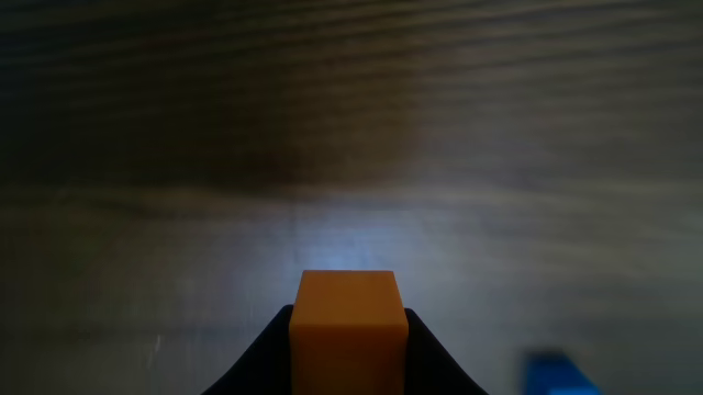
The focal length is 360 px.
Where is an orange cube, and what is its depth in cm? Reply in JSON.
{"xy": [347, 329], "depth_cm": 7.7}
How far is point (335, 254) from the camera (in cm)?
17.8
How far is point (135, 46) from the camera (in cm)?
15.3
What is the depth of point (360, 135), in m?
0.166
